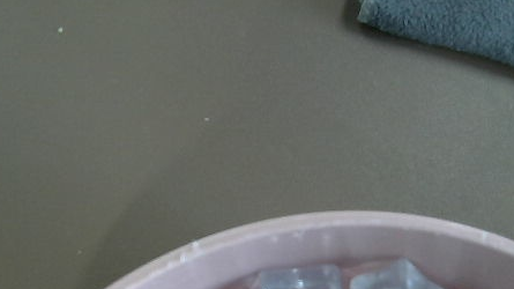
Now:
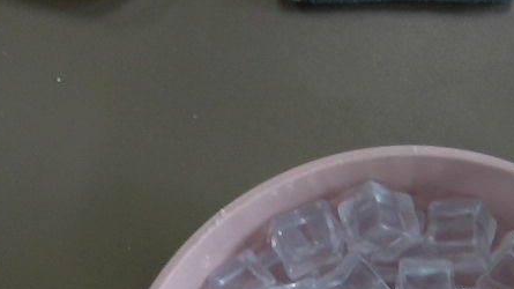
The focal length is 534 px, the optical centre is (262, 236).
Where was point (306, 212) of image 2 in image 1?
[308, 275]
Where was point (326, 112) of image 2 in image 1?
[361, 159]
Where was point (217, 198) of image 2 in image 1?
[204, 221]
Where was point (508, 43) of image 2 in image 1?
out of view
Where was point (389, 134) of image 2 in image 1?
[428, 206]
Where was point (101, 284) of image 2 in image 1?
[31, 285]
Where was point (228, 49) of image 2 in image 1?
[268, 53]
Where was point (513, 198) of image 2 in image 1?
out of view
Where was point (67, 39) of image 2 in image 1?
out of view
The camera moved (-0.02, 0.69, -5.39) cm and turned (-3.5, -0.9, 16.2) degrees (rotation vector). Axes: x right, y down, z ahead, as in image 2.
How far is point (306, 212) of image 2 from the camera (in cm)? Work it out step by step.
Same point in image 1: (308, 275)
Lens distortion: small
Corrected for the turn = (308, 275) rotated by (3.5, 0.9, -16.2) degrees = (321, 227)
Parallax in x = 321 − 306 = 15 px
Pixels from centre = 321 − 262 = 59 px
Depth = (focal length × move right − pixels from centre × move ahead) ÷ parallax = (534 × (-0.02) − 59 × (-5.39)) ÷ 15 = (-10.68 − (-318.01)) ÷ 15 = 307.33 ÷ 15 = 20.5 cm
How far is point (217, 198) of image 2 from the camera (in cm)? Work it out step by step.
Same point in image 1: (204, 221)
Lens distortion: small
Corrected for the turn = (204, 221) rotated by (3.5, 0.9, -16.2) degrees = (206, 204)
Parallax in x = 206 − 217 = -11 px
Pixels from centre = 206 − 262 = -56 px
Depth = (focal length × move right − pixels from centre × move ahead) ÷ parallax = (534 × (-0.02) − (-56) × (-5.39)) ÷ (-11) = (-10.68 − 301.84) ÷ (-11) = -312.52 ÷ (-11) = 28.4 cm
